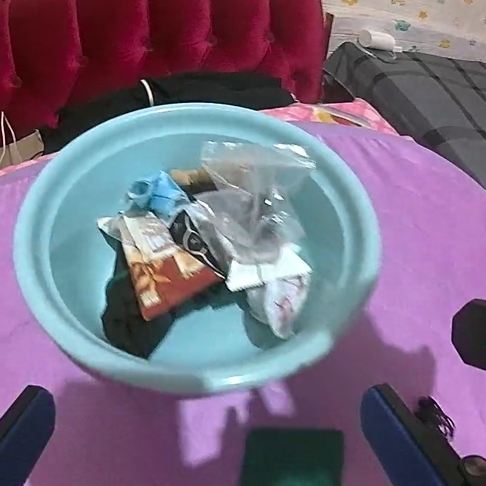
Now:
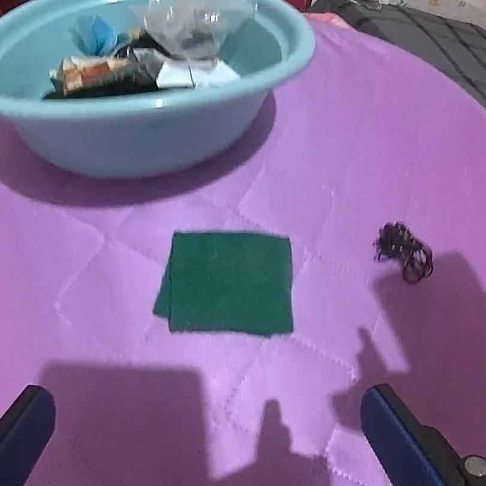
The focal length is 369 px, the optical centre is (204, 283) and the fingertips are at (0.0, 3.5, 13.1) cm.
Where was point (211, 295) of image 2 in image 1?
[279, 481]
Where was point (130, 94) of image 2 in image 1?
[201, 304]
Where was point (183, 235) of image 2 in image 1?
[255, 433]
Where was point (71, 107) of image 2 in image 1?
[153, 370]
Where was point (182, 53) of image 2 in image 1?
[248, 241]
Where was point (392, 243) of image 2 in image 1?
[426, 417]
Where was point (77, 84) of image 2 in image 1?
[154, 301]
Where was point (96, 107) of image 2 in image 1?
[179, 369]
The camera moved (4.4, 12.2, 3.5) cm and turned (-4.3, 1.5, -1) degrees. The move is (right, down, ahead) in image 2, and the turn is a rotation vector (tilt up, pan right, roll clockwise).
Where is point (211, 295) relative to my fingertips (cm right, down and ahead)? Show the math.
Match in image 1: (279, 481)
Lens distortion: too large to triangulate
Estimated depth: about 21.2 cm
Right of the camera = (x - centre x) * depth / focal length = (211 - 204) * 21.2 / 369 = 0.4 cm
Down from the camera = (y - centre y) * depth / focal length = (295 - 283) * 21.2 / 369 = 0.7 cm
Offset = (right, down, depth) - fingertips = (0.4, 0.7, 21.2) - (0.0, 3.5, 13.1) = (0.4, -2.8, 8.1) cm
Between the fingers? no
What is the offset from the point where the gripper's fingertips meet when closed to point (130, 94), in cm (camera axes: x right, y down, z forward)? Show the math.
Match in image 1: (201, 304)
Lens distortion: too large to triangulate
Estimated depth: about 23.3 cm
Right of the camera: about -5.2 cm
Down from the camera: about -13.3 cm
Offset = (right, down, depth) - fingertips = (-5.2, -13.3, 23.3) - (0.0, 3.5, 13.1) = (-5.2, -16.8, 10.2) cm
Between the fingers? no
